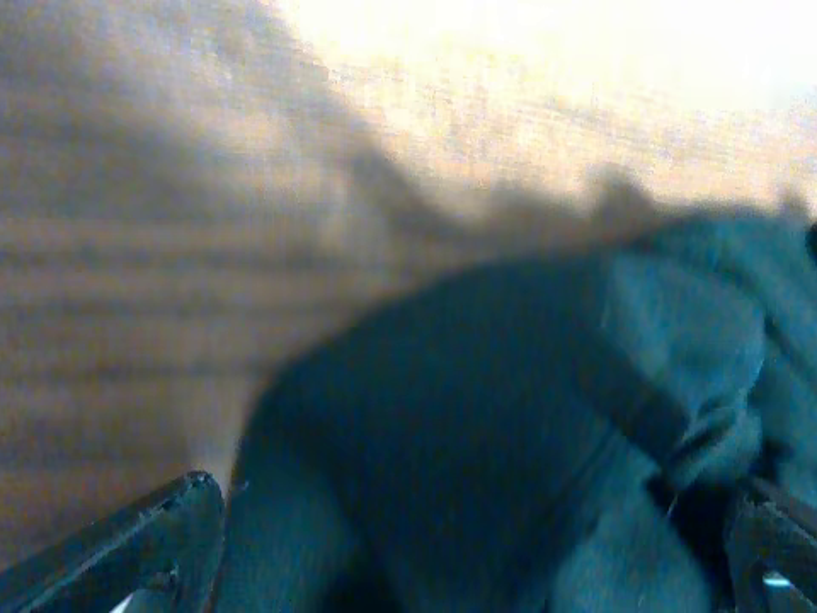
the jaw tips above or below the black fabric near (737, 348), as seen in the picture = below
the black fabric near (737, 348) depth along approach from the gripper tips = 5cm
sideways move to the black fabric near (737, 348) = right: 7cm
